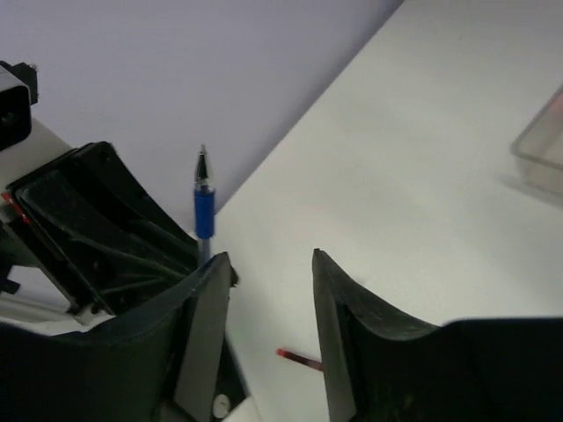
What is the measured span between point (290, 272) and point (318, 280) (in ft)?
1.32

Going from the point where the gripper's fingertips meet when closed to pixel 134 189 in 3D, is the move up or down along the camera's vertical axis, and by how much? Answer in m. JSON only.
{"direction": "up", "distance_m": 0.034}

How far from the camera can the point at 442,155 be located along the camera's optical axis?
1.430 feet

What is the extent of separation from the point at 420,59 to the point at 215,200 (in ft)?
1.50

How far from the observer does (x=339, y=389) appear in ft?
0.24

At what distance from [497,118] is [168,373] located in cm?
46.5

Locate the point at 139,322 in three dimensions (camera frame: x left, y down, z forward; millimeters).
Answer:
(31, 24, 75)

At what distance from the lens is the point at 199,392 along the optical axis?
8.9cm

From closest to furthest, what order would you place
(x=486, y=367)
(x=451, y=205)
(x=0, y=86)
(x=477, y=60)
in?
(x=486, y=367)
(x=0, y=86)
(x=451, y=205)
(x=477, y=60)

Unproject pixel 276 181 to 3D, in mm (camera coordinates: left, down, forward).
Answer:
(12, -58, 635)

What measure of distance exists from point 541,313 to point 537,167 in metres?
0.13

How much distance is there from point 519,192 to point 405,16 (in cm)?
41.2

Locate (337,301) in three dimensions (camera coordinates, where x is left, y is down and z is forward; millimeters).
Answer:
(-14, 23, 89)

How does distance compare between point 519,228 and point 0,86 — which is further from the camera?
point 519,228

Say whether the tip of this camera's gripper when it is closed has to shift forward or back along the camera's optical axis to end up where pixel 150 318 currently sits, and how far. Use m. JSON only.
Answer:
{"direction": "back", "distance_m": 0.071}

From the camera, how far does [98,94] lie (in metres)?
0.54

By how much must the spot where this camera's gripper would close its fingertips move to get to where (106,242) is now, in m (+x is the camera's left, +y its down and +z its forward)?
(0.096, -0.003, 0.050)

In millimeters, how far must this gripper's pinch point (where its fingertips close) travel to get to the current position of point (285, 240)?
401

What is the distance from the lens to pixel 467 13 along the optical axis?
516mm

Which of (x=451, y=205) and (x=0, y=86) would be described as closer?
(x=0, y=86)

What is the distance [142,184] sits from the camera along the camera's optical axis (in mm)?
649

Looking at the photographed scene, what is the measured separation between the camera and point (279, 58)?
2.039 feet

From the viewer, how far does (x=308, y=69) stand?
653 mm

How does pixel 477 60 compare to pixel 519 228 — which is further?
pixel 477 60

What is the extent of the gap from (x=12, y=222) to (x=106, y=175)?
5.5 centimetres

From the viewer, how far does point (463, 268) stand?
1.178 ft

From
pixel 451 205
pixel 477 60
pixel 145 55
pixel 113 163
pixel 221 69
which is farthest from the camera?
pixel 221 69
